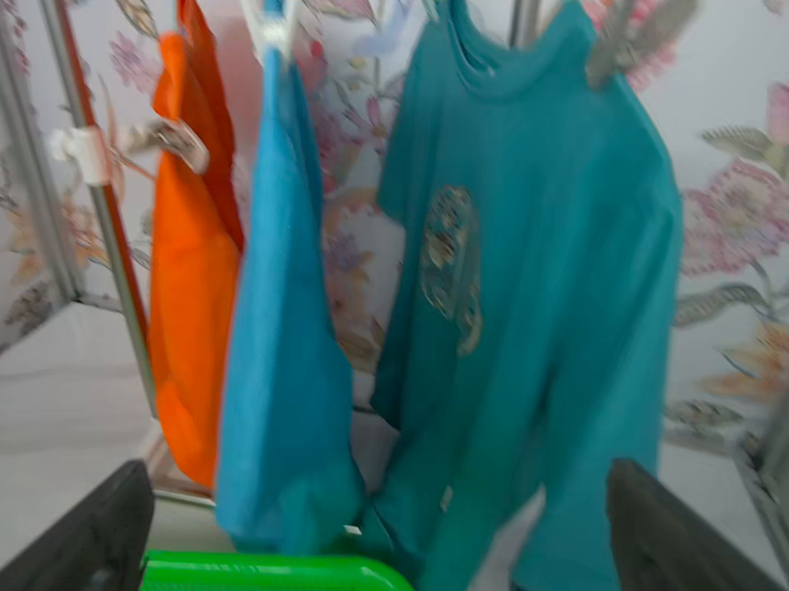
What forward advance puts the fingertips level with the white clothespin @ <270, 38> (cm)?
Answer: 19.1 centimeters
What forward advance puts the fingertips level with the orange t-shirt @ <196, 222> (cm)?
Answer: 22.8 centimeters
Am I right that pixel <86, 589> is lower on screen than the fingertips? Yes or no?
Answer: Yes
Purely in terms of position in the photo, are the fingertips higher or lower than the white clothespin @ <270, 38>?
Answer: Lower
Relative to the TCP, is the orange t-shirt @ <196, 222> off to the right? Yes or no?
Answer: No
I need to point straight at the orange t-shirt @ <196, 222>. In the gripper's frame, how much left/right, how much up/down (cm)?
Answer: Left 12.9 centimeters, down 5.3 centimeters
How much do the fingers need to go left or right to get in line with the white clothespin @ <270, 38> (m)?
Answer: Left 0.057 meters
